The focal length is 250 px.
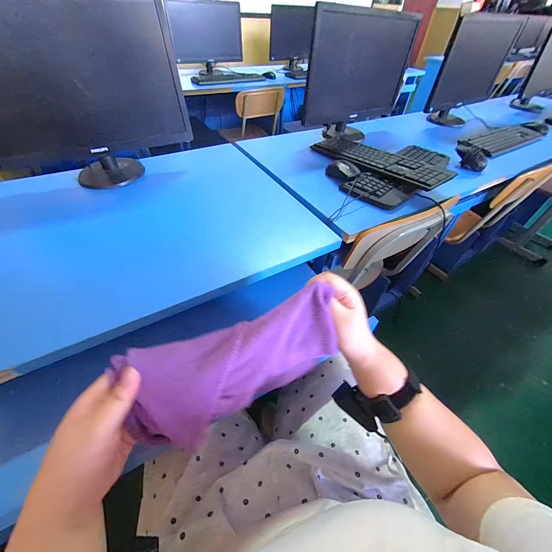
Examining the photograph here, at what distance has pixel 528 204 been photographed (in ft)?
5.292

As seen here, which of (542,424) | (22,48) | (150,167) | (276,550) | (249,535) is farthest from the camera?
(542,424)

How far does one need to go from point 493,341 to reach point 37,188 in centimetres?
192.2

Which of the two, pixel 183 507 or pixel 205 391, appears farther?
pixel 183 507

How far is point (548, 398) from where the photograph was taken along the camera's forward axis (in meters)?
1.177

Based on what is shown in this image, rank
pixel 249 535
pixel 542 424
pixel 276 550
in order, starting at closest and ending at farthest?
1. pixel 276 550
2. pixel 249 535
3. pixel 542 424

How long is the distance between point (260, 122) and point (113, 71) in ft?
4.090

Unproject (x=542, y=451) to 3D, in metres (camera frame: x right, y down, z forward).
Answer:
(1.257, 0.826, 1.180)

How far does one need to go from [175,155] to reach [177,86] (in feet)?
0.572

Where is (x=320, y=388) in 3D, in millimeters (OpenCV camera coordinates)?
(88, 226, 501)

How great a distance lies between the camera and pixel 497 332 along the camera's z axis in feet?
4.267

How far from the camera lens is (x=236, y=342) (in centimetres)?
26.3

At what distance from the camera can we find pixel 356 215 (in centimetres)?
58.9

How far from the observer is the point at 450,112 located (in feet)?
3.793

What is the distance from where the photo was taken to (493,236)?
1.564 m

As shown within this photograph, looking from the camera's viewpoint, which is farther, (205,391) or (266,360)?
(266,360)

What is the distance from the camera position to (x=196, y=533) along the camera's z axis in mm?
319

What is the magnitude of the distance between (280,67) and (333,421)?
7.463 ft

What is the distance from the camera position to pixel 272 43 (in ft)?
5.534

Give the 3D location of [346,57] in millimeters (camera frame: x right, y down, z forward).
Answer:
(214, -663, 760)

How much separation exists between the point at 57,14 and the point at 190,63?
1432 mm

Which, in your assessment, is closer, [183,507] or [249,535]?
[249,535]

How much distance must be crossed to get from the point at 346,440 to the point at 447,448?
15.5cm
